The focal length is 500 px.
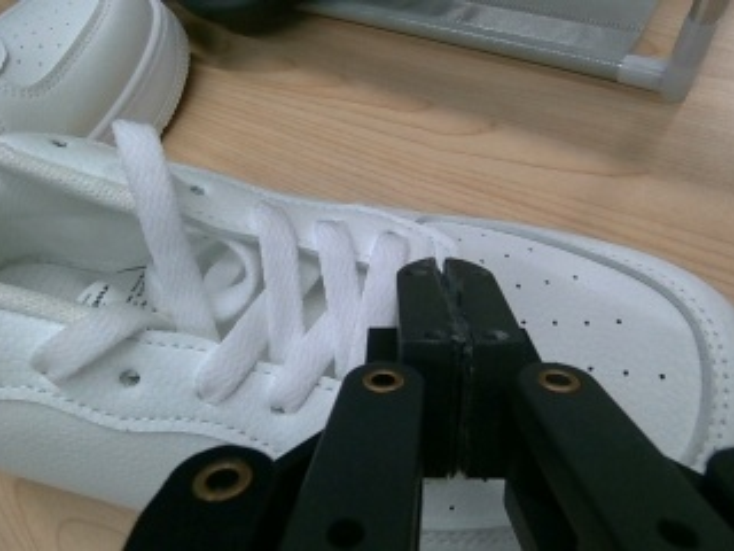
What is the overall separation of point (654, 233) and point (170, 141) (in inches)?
9.21

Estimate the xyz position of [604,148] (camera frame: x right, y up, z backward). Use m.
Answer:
(0.096, 0.051, -0.194)

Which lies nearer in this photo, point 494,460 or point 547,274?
point 494,460

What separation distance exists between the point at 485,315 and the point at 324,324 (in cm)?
5.3

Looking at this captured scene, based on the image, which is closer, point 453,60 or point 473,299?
point 473,299

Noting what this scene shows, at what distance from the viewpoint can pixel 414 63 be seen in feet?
0.802

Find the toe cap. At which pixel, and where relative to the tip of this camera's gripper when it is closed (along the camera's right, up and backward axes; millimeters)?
[604, 311], offset (50, -4, -24)

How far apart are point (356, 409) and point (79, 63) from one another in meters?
0.237

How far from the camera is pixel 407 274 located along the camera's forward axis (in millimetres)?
109

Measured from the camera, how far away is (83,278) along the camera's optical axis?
17.1 centimetres

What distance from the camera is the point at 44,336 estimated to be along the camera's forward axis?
12.3 cm

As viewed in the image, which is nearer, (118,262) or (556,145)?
(118,262)

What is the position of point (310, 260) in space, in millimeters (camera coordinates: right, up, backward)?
(-16, 4, -142)

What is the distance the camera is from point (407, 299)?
92 mm

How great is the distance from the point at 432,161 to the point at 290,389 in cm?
13.0

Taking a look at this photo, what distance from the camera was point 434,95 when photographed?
231 mm

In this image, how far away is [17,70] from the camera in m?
0.221

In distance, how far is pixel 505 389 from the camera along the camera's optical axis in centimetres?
7.7
